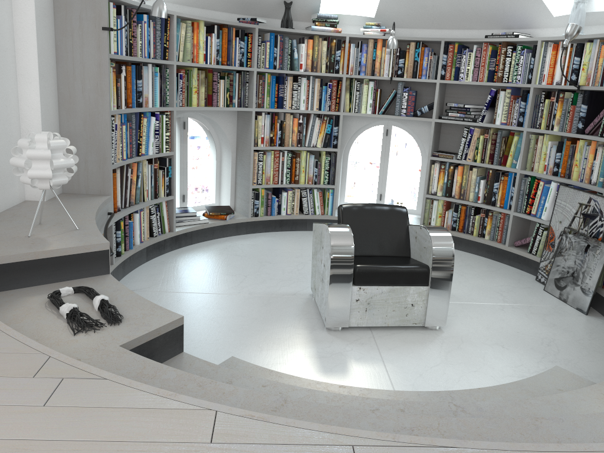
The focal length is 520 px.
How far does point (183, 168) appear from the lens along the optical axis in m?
9.37

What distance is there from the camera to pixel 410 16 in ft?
17.3

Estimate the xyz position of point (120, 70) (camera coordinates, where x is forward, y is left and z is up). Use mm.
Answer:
(3835, 1330, 1029)

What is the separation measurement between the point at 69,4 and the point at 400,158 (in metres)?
28.3

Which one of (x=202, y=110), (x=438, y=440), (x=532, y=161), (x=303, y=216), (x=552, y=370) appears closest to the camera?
(x=438, y=440)

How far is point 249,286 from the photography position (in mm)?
4027

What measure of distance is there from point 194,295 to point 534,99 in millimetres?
3356

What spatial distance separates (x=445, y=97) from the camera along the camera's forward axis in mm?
5430

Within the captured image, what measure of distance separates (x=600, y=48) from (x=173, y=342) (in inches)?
151

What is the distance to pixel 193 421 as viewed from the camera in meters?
1.33

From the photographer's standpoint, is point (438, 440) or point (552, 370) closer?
point (438, 440)

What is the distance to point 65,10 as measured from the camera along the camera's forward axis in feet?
11.2

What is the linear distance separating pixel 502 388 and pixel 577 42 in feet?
10.8

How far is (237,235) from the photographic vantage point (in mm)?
5333

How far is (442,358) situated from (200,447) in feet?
7.20

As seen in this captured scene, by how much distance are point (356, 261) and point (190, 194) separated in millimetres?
22801

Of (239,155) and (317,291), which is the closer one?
(317,291)

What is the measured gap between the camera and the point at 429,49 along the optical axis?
16.9 ft

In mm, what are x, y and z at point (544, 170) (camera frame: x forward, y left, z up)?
(4625, -2142, 359)

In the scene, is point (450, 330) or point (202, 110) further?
point (202, 110)

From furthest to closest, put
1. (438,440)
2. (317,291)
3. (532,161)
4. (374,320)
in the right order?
(532,161) > (317,291) > (374,320) > (438,440)

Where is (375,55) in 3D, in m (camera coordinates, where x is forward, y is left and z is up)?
(5.29, -0.74, 1.57)

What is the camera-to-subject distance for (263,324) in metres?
3.43
